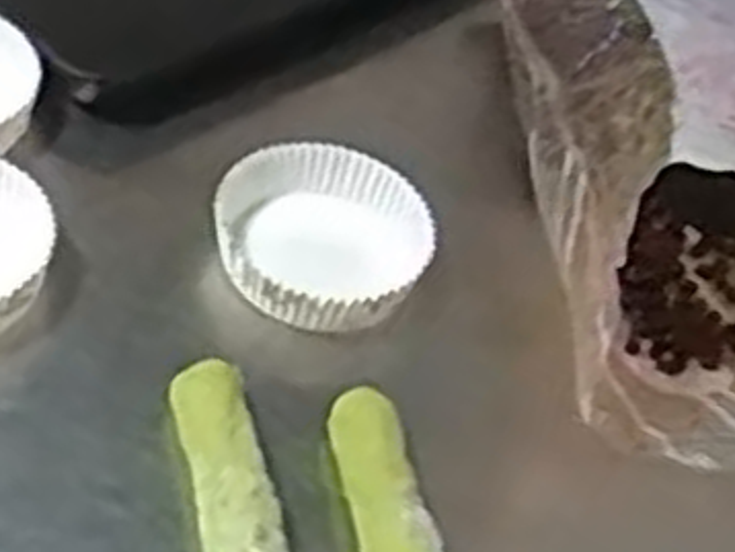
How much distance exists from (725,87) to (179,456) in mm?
268

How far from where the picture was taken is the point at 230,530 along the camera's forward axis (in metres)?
0.54

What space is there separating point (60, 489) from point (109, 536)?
3.1cm

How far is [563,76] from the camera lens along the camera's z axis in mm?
716

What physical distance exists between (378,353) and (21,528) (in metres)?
0.18

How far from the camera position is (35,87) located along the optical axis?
27.93 inches

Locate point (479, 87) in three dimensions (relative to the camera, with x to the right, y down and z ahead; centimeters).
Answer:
(6.4, -10.8, 84.0)

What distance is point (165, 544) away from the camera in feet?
1.83

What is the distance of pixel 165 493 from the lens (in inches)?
22.71

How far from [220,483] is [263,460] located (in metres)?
0.02

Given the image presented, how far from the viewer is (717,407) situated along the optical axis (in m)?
0.64

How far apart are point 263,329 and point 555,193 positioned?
16.4 centimetres

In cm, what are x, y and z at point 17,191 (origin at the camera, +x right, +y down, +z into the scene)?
(-15.7, -3.8, 64.7)

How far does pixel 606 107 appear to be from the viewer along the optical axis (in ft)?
2.17

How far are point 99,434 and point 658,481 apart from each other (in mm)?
251

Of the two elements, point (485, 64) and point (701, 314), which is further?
point (485, 64)

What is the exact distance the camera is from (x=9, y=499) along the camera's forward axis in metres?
0.57

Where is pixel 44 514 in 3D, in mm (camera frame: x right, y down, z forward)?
(-126, 93, 561)

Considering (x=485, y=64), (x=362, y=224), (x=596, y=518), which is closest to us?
(x=596, y=518)

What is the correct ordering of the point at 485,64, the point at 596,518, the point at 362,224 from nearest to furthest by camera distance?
1. the point at 596,518
2. the point at 362,224
3. the point at 485,64

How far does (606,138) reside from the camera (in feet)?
2.15

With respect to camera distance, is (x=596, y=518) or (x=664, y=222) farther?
(x=664, y=222)

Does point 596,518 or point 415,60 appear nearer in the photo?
point 596,518
